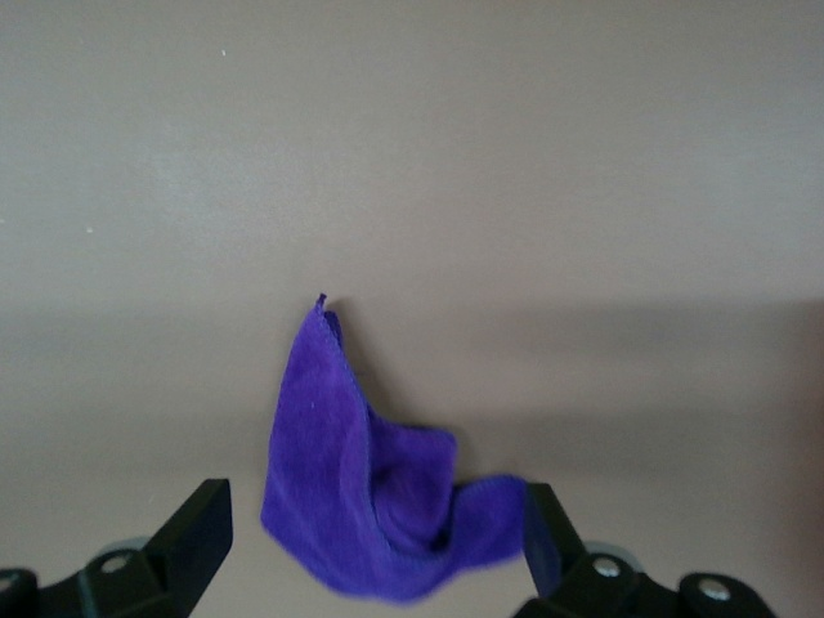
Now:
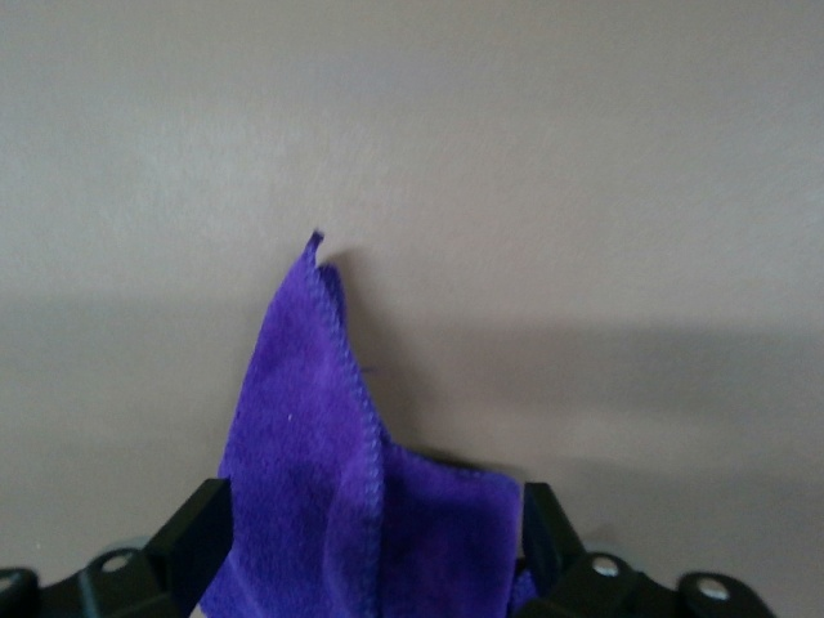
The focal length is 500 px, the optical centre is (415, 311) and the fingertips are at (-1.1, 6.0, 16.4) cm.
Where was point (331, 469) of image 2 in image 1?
[340, 434]
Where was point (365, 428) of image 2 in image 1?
[359, 408]
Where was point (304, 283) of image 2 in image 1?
[317, 326]
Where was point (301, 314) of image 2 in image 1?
[316, 344]
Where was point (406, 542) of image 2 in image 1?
[386, 468]
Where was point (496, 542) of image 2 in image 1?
[440, 469]
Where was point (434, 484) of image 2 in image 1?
[402, 439]
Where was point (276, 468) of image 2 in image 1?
[306, 436]
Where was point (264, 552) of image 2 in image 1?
[303, 487]
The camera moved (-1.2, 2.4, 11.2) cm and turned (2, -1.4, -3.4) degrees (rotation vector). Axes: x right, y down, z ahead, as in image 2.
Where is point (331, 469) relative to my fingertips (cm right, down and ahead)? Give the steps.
In image 1: (340, 434)
Lens distortion: small
Without the rotation = (340, 434) rotated by (-2, 1.4, 3.4) degrees = (344, 448)
Disparity in y = 448 - 469 = -21 px
Pixels from centre = 448 - 311 = 137 px
Depth = (focal length * move down - pixels from centre * move ahead) / disparity = (500 * 2.4 - 137 * 11.2) / (-21) = (1200 - 1534.4) / (-21) = -334.4 / (-21) = 15.9 cm
Right of the camera = (x - centre x) * depth / focal length = (331 - 415) * 15.9 / 500 = -2.7 cm
Down from the camera = (y - centre y) * depth / focal length = (469 - 311) * 15.9 / 500 = 5.0 cm
From the fingertips = (right, down, depth) - fingertips = (-2.7, 5.0, 15.9) - (-1.1, 6.0, 16.4) = (-1.6, -1.0, -0.5) cm
Between the fingers? maybe
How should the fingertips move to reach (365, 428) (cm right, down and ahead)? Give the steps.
In image 1: (359, 408)
Lens distortion: small
Without the rotation = (359, 408) rotated by (-2, 1.4, 3.4) degrees = (365, 423)
Disparity in y = 423 - 428 = -5 px, too small to triangulate
Estimated depth ≈ 15.5 cm
Right of the camera = (x - centre x) * depth / focal length = (365 - 415) * 15.5 / 500 = -1.6 cm
Down from the camera = (y - centre y) * depth / focal length = (428 - 311) * 15.5 / 500 = 3.6 cm
From the fingertips = (right, down, depth) - fingertips = (-1.6, 3.6, 15.5) - (-1.1, 6.0, 16.4) = (-0.5, -2.4, -0.9) cm
Between the fingers? no
